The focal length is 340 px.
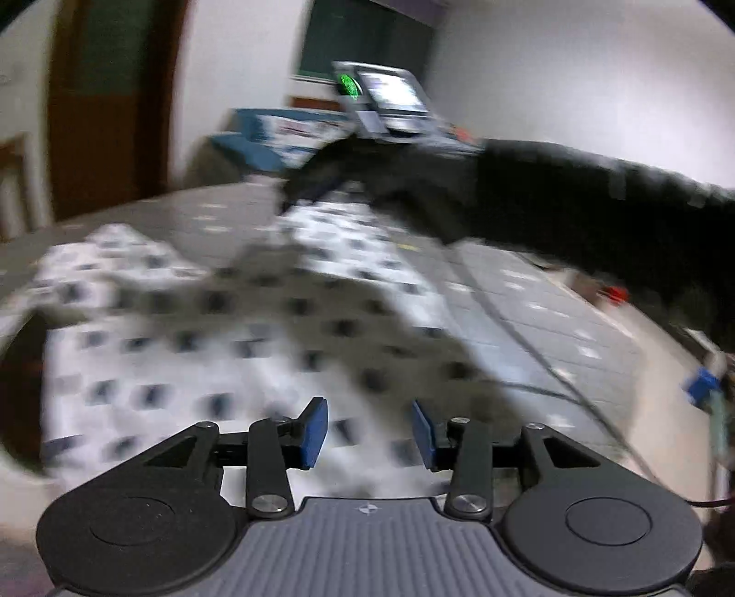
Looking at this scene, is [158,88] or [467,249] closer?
[467,249]

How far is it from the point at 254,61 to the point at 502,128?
2311 mm

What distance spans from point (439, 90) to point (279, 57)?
83.29 inches

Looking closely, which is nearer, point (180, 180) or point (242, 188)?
point (242, 188)

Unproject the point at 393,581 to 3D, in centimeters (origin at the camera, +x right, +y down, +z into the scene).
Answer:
(0.4, 4.0, 4.1)

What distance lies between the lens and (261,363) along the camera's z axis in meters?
0.224

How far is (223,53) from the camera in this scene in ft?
4.661

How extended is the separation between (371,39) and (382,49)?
17.6 cm

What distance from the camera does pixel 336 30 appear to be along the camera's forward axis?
2.254 m

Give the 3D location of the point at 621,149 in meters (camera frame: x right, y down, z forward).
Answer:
(2.059, -1.413, 1.960)

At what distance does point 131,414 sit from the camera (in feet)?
0.549

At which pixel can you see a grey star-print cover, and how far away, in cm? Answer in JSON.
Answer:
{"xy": [551, 312], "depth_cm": 38.0}

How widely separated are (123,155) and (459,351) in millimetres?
2312

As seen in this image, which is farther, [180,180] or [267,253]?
[180,180]

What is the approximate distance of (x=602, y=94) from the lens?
187.4cm

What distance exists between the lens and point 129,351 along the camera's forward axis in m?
0.208

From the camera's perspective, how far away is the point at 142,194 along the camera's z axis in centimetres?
178.2

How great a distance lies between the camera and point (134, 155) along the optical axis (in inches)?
62.79

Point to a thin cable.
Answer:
(528, 348)
